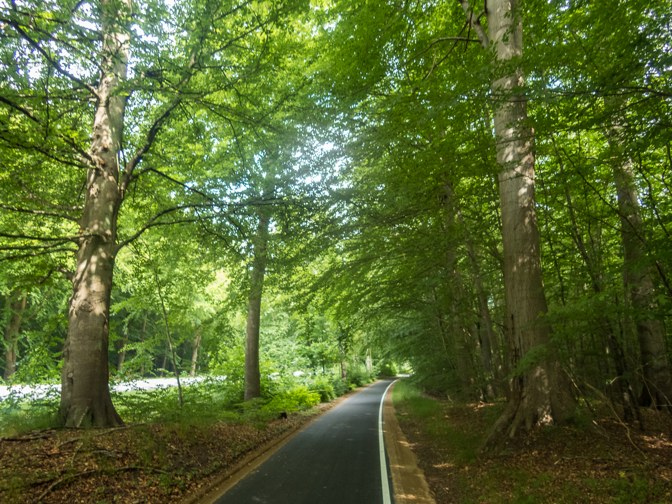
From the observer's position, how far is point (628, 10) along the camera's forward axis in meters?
4.94

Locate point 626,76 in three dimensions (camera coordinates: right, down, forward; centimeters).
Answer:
(350, -211, 449)

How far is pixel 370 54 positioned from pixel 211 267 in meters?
9.48

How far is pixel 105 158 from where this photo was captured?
299 inches

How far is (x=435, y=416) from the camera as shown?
44.7ft

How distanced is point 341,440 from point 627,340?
24.4ft

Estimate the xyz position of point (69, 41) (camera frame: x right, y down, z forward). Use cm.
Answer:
(-453, -358, 633)

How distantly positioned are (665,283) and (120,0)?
9343mm

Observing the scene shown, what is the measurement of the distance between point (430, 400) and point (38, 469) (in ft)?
53.8

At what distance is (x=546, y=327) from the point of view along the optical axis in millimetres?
6949

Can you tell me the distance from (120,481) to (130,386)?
196 inches

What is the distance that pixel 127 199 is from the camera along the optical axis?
37.5 feet

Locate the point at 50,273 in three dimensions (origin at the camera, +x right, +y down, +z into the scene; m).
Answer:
(-5.47, 0.40, 7.13)

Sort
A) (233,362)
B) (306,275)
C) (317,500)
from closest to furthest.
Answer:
(317,500) < (306,275) < (233,362)

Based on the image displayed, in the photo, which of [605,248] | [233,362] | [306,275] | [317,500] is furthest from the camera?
[233,362]

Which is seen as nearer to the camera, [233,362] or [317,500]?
[317,500]

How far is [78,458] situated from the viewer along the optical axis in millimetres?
5242

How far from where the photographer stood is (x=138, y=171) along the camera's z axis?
29.0 feet

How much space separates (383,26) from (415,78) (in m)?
1.66

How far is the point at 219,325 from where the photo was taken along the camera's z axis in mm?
12352

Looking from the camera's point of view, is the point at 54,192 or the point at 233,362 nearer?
the point at 54,192

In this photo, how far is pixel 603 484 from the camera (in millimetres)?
4938
